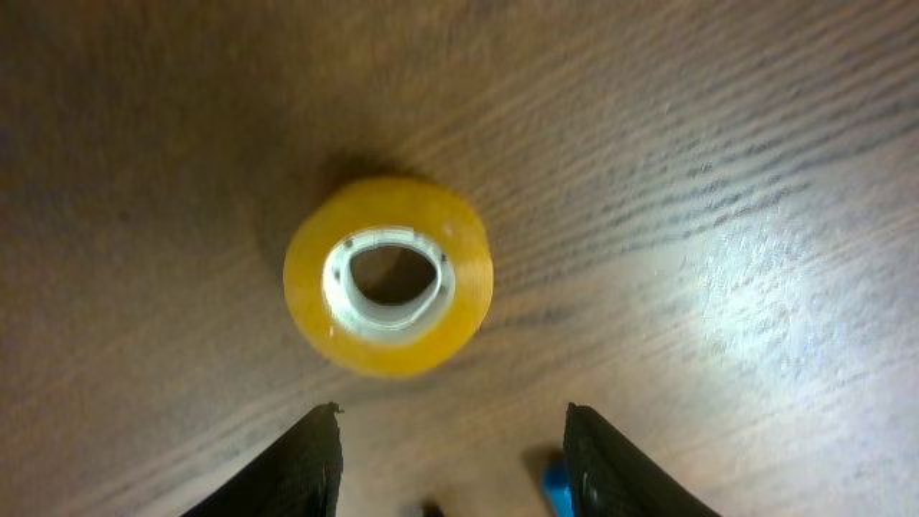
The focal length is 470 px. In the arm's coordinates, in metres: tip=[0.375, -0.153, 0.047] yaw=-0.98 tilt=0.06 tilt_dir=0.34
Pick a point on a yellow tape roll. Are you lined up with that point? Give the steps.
Yellow tape roll: at (384, 339)
Where the gripper would land: (453, 333)
Error right in the picture ≈ -0.020 m
Error up in the picture ≈ -0.003 m
Picture right, in the arm's axes = (cos(yaw), sin(yaw)) = (cos(-0.98), sin(-0.98)) = (0.557, -0.830)
Picture up, in the arm's axes = (-sin(yaw), cos(yaw)) = (0.830, 0.557)
Move = error right · picture right + error up · picture up = -0.020 · (0.557, -0.830) + (-0.003) · (0.830, 0.557) = (-0.014, 0.015) m
Goal = tip + move = (0.375, -0.153) + (-0.014, 0.015) = (0.361, -0.138) m
Distance to move = √((-0.014)² + 0.015²) = 0.021 m
Lined up (within 0.02 m)? 0.021 ≥ 0.02, so no
